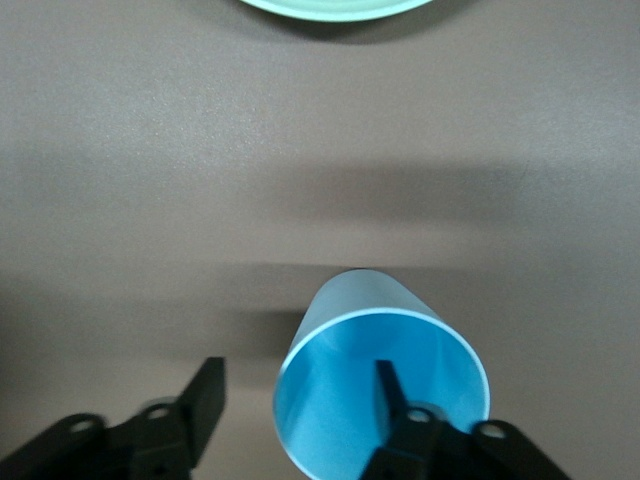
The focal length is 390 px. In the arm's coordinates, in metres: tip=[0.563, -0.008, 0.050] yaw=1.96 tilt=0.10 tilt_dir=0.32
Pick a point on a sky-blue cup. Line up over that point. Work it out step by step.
Sky-blue cup: pixel (338, 414)
Spot straight below the gripper: (298, 390)
Error right in the picture ≈ 0.017 m
Error up in the picture ≈ -0.020 m
Picture right, in the arm's axes = (cos(yaw), sin(yaw)) = (cos(1.96), sin(1.96)) = (-0.379, 0.925)
Picture up, in the arm's axes = (-sin(yaw), cos(yaw)) = (-0.925, -0.379)
Move = error right × picture right + error up × picture up = 0.017 × (-0.379, 0.925) + (-0.020) × (-0.925, -0.379) = (0.012, 0.023) m
Target = tip + move = (0.563, -0.008) + (0.012, 0.023) = (0.575, 0.015) m
Distance to move = √(0.012² + 0.023²) = 0.026 m
Lined up already (within 0.02 m)? 0.026 ≥ 0.02, so no
